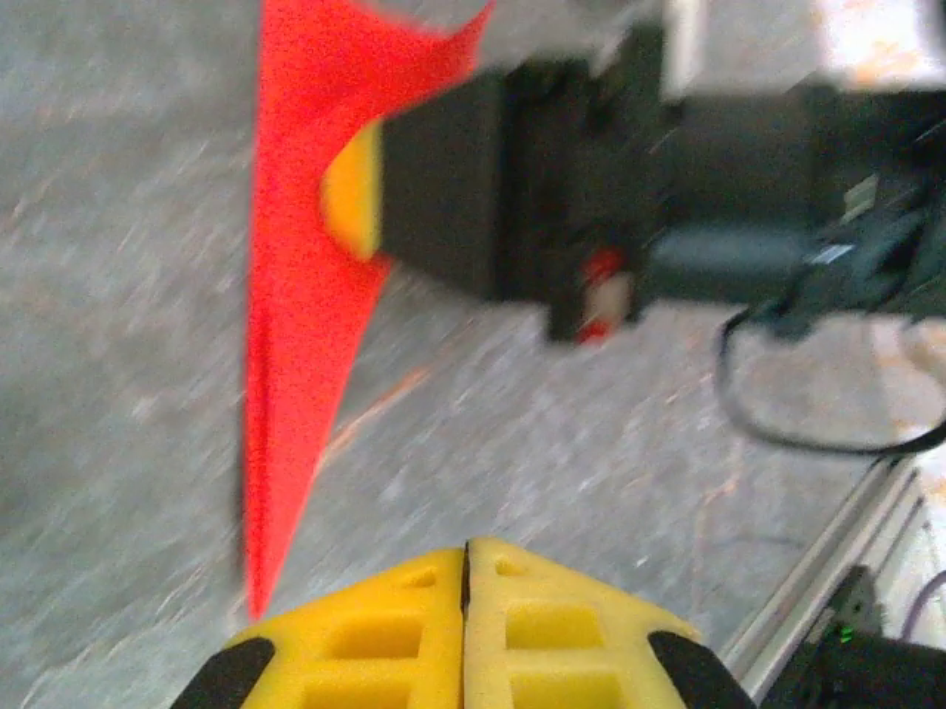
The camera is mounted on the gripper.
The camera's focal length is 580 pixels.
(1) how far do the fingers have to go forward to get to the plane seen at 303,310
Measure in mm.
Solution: 93mm.
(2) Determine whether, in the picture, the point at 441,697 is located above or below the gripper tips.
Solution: Below.
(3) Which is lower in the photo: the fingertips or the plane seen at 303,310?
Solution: The fingertips.
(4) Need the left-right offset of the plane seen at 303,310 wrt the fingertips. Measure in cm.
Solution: 5.1cm to the left.
